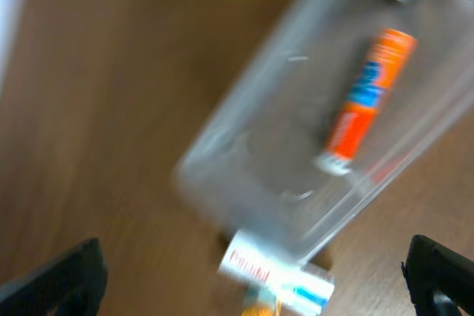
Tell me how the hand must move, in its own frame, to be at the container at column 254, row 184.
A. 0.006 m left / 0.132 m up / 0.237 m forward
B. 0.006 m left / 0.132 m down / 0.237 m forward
B
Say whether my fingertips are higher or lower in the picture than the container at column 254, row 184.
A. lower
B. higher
A
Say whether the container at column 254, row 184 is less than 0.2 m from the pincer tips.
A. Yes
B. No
B
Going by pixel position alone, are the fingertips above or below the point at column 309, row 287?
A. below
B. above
B
